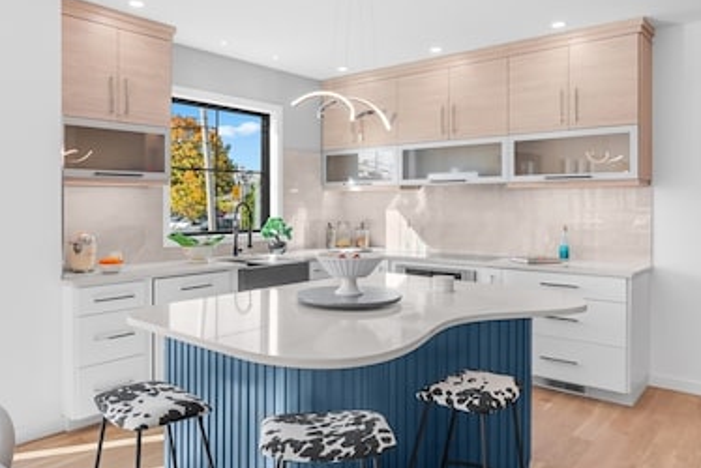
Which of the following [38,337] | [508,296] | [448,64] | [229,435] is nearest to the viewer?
[229,435]

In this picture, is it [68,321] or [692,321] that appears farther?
[692,321]

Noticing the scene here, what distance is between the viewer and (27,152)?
3.14 m

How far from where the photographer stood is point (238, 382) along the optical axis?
2148mm

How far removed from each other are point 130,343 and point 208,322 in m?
1.68

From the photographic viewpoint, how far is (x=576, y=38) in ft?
13.3

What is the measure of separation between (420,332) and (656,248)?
9.64ft

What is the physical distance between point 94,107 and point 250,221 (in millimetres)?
1816

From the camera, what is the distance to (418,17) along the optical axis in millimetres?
3776

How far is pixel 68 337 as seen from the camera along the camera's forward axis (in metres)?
3.30

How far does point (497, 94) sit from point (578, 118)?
0.66m

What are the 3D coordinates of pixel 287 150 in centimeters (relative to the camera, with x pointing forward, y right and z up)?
(529, -58, 77)

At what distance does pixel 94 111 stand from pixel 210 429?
2.22 m

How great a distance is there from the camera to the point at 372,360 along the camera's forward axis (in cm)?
169

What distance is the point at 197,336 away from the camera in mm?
1894

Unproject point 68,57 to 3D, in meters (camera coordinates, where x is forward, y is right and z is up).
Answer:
(3.37, -1.69, 1.06)

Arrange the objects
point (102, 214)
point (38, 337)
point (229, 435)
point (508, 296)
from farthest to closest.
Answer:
point (102, 214) > point (38, 337) > point (508, 296) > point (229, 435)

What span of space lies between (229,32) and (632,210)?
316 centimetres

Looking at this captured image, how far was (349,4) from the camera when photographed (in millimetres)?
3521

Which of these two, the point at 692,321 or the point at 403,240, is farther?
the point at 403,240

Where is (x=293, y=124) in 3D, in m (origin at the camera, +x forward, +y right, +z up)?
(5.35, -0.54, 1.02)

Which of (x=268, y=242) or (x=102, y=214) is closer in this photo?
(x=102, y=214)

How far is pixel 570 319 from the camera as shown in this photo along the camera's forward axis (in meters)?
3.97
